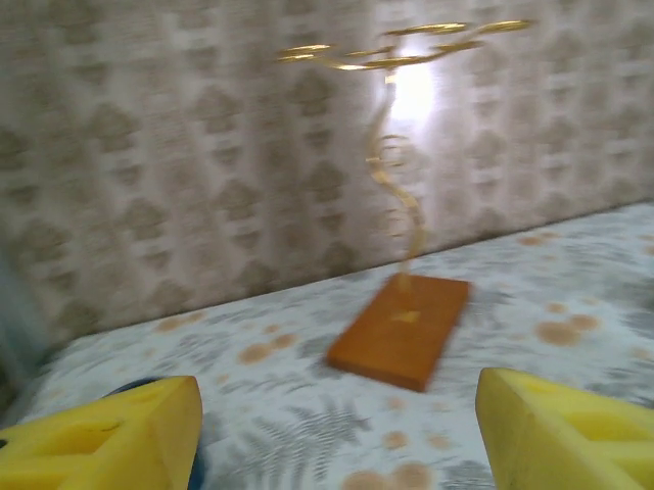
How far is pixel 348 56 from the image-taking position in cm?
57.3

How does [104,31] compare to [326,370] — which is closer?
[326,370]

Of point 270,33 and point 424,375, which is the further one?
point 270,33

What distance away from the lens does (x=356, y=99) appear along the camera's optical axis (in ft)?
1.966

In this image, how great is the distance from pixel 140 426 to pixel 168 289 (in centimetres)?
61.5

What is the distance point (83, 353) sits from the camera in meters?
0.576

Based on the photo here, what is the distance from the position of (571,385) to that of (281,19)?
55.9cm

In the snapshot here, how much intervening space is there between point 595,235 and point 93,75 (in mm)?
802

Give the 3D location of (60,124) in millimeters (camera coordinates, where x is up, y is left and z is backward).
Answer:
(162, 360, -526)

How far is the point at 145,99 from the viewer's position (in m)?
0.537

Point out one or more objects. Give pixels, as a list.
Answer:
- gold wire stand (401, 327)

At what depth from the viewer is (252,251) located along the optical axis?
0.648 metres

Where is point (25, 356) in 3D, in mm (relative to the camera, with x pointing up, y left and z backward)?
(-168, 461, -595)

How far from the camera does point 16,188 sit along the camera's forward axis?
0.541 metres

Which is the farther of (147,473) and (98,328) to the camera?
(98,328)

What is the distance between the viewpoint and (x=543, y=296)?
1.741ft

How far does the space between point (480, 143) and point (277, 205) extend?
0.357 m

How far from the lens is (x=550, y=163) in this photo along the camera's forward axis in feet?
2.335
